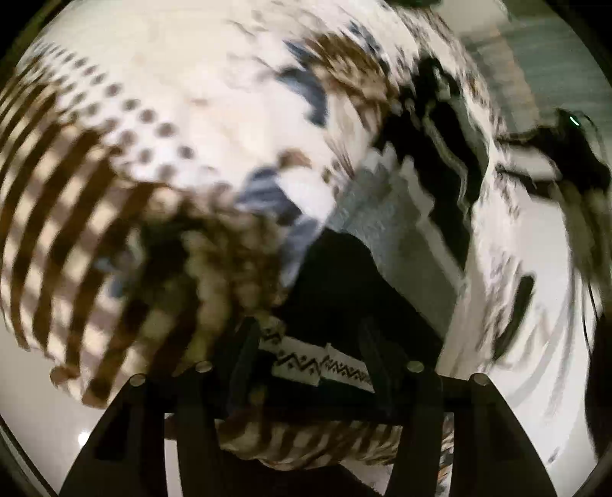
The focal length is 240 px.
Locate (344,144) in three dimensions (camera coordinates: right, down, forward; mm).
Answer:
(26, -87, 159)

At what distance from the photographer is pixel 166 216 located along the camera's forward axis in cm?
9.7

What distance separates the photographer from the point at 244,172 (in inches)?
4.69

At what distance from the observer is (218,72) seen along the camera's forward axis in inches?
4.13

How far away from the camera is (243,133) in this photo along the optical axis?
0.118m

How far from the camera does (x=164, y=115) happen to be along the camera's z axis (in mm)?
91

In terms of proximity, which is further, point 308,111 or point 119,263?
point 308,111

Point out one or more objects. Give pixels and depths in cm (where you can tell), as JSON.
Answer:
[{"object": "white patterned tag", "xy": [325, 367]}, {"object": "small white garment", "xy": [160, 126], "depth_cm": 9.1}]

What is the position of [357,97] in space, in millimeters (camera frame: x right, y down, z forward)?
(42, -145, 169)

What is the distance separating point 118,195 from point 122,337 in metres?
0.068

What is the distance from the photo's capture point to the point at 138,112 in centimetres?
8.2

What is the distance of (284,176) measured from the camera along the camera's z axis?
13.3cm

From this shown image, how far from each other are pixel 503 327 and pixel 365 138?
68.6 cm

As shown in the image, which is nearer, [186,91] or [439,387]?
[439,387]

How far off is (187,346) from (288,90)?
0.172 metres

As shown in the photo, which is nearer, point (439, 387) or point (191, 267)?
point (439, 387)

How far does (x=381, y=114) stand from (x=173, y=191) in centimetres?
19.2

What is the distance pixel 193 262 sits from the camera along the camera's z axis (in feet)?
0.344
